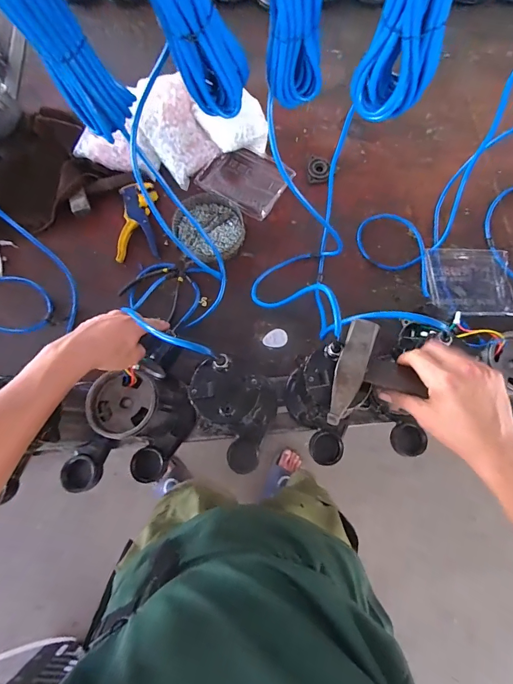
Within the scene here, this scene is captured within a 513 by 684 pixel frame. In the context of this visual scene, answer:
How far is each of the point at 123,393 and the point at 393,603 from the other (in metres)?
1.284

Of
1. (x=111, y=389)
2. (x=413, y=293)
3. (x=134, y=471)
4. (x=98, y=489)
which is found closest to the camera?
(x=111, y=389)

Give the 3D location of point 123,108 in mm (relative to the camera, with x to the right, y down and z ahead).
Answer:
(-146, -259, 391)

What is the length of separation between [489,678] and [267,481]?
79.4cm

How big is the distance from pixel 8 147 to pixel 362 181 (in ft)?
2.557

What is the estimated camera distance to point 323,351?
0.462 metres

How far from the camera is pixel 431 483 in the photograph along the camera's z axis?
1252mm

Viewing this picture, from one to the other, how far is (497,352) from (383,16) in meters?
0.448

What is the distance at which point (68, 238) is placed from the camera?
29.82 inches

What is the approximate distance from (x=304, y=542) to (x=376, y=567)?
1071mm

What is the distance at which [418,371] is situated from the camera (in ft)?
1.242

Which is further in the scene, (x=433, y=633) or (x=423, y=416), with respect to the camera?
(x=433, y=633)

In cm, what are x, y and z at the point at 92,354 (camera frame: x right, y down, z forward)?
(-17.9, 1.1, 42.1)

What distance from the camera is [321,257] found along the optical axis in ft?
2.376

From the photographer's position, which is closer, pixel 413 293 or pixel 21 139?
pixel 413 293

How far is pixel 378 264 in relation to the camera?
0.727m

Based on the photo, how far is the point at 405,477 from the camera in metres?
1.313

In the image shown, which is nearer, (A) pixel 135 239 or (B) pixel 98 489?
(A) pixel 135 239

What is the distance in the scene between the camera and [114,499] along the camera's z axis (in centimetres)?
164.0

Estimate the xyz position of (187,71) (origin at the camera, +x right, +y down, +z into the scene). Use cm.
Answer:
(-7.0, -27.8, 35.6)

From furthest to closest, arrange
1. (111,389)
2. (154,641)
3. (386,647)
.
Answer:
(111,389), (386,647), (154,641)

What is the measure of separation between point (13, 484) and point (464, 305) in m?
0.869

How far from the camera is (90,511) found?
161.1cm
